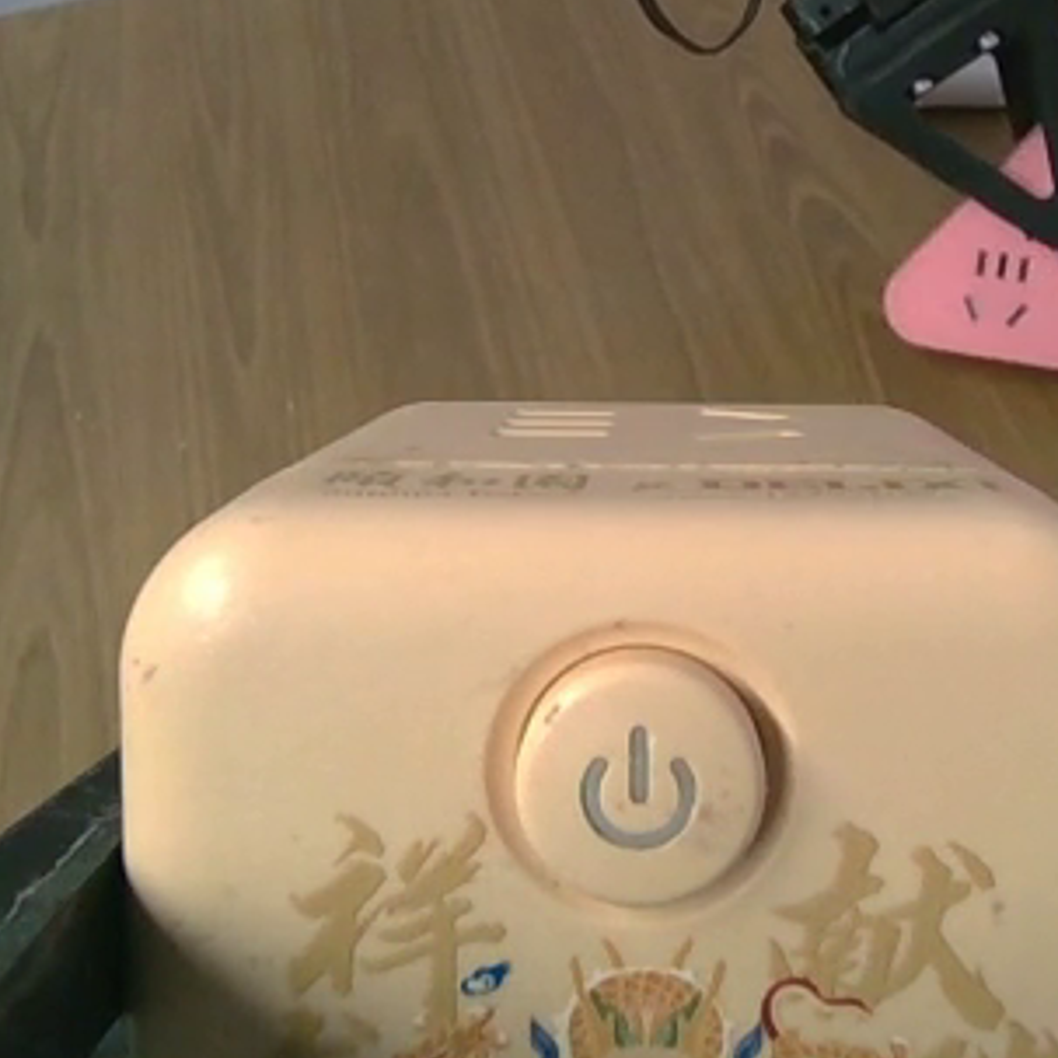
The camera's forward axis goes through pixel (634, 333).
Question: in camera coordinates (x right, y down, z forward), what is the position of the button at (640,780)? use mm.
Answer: (0, 23, 69)

